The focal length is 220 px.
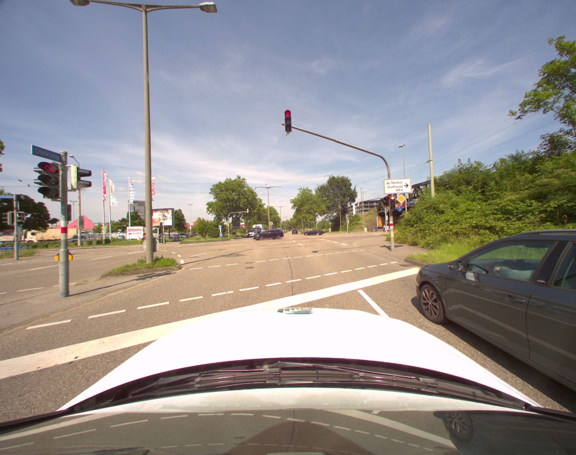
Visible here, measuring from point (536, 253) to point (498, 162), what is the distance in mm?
21643

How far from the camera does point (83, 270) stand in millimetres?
9218

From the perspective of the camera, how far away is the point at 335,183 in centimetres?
6332

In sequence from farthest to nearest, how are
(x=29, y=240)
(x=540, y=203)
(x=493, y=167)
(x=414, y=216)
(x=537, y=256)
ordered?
(x=29, y=240)
(x=493, y=167)
(x=414, y=216)
(x=540, y=203)
(x=537, y=256)

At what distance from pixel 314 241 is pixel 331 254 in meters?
11.1

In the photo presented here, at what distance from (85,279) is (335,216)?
59933mm

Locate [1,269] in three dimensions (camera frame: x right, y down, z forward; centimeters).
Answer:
(-1434, 212, 1064)

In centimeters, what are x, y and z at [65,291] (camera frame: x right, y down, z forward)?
(-593, 169, 565)

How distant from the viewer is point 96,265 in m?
10.6

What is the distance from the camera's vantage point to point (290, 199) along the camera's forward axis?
59664mm

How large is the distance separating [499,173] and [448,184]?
27.2 ft

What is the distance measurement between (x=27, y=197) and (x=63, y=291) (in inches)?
1955

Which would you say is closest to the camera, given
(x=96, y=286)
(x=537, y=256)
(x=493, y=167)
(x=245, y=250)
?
(x=537, y=256)

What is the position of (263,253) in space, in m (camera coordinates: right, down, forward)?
(-1.70, 1.61, 12.79)

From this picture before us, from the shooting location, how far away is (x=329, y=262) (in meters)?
9.19

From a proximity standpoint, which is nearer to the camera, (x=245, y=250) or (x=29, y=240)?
(x=245, y=250)

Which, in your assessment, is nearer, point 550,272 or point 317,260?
point 550,272

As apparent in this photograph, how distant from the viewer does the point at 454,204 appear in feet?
48.8

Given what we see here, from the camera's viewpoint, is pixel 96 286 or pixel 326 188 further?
pixel 326 188

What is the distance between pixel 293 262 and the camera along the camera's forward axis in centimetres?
942

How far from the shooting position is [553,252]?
6.31ft

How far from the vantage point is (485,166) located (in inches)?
691

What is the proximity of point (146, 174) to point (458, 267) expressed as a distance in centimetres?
948
